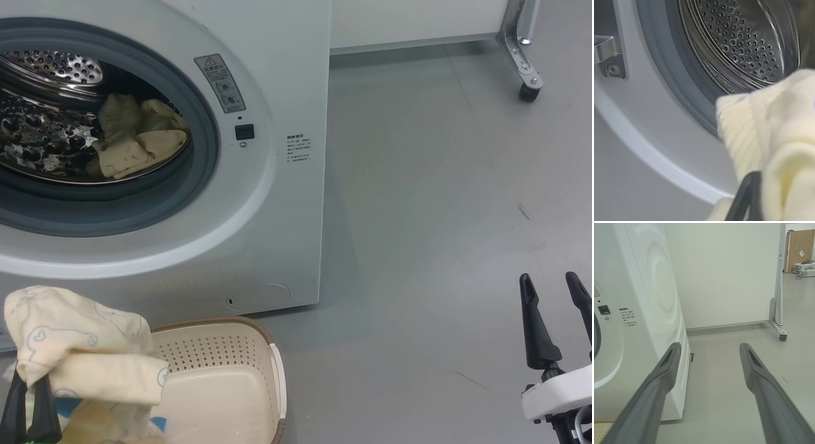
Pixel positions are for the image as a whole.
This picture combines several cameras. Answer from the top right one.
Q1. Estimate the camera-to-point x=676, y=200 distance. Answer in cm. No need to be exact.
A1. 38

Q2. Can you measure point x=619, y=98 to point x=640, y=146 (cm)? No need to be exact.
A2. 5

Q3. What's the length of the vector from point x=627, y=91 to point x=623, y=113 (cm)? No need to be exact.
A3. 2

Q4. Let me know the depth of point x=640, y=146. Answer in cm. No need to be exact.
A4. 37

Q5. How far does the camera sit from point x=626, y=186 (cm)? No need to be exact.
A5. 38

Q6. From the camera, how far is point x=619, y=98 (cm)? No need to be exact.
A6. 35

